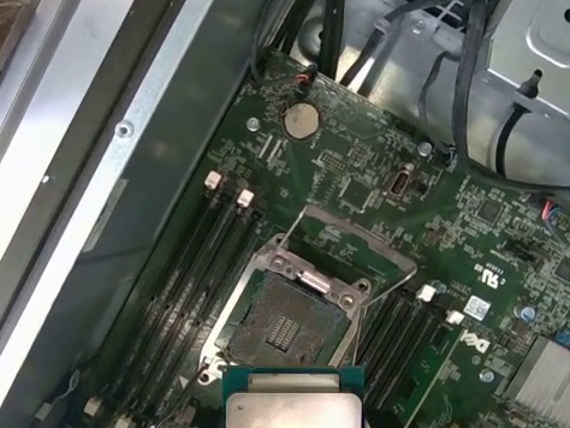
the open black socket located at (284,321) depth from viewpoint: 281 mm.
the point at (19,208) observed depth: 304 mm.
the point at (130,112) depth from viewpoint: 132 mm.
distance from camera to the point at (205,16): 134 mm.
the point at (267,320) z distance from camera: 280 mm.
